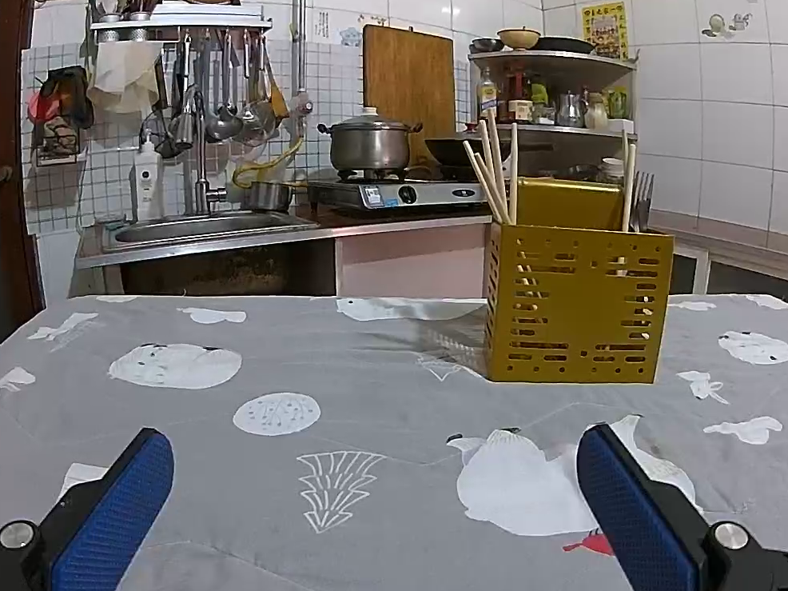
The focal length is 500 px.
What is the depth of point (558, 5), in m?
2.043
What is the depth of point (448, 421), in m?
0.333
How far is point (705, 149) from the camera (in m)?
1.598
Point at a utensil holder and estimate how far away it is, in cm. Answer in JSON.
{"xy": [578, 302], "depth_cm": 37.0}
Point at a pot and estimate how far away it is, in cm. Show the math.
Position in the image: (364, 144)
Edge pixels: (331, 139), (407, 139)
Span in pixels = 407 - 331 = 76 px
Actual span ≈ 22.9 cm
Distance = focal length × actual span / span in pixels = 500 × 22.9 / 76 = 150.7 cm
